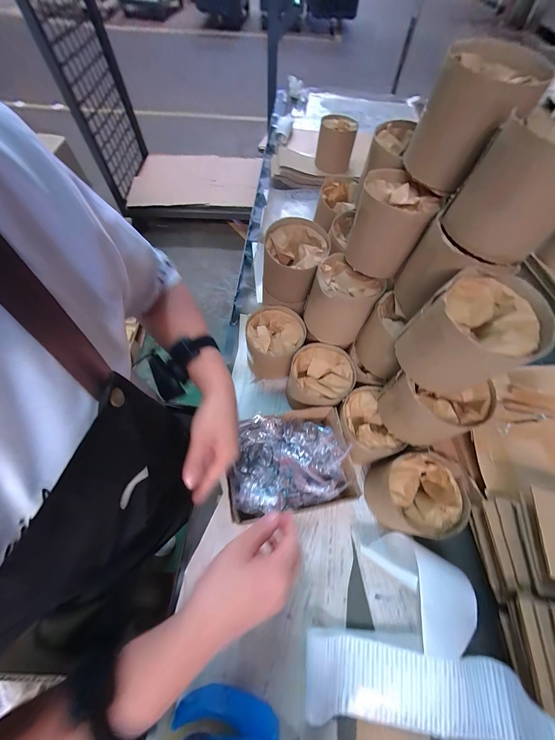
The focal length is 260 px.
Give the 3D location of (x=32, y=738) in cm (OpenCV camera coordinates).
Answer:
(-16.2, 24.4, 17.5)

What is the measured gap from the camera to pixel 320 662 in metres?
0.366

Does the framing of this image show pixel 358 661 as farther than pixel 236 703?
Yes

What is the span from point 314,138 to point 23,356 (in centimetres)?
138.7

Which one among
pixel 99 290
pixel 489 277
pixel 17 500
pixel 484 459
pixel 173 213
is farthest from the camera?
pixel 173 213

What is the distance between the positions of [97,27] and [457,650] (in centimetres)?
306.7

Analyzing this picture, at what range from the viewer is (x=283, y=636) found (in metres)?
0.389

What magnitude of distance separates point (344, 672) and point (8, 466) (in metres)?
0.489

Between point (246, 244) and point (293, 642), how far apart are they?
2.819ft

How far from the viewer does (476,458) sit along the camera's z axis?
1.554 ft

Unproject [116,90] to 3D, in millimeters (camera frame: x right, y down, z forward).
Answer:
(-1032, -1789, 1693)

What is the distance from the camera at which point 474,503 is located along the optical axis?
1.500 feet

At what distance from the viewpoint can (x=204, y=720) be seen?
0.317 m

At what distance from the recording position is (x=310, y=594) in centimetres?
41.5

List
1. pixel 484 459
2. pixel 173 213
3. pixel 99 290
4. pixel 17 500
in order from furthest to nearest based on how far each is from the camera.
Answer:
pixel 173 213
pixel 484 459
pixel 99 290
pixel 17 500

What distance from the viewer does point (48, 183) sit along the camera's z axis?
0.525 feet

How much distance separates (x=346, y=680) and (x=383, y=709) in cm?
6.1

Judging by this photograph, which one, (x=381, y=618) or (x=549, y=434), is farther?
(x=549, y=434)

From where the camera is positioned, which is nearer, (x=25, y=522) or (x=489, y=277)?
(x=25, y=522)

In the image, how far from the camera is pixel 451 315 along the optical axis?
28.7 centimetres

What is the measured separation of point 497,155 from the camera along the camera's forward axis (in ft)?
0.980

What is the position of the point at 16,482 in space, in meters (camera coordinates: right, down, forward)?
(-0.146, 0.063, 0.148)

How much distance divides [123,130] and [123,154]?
13.6cm
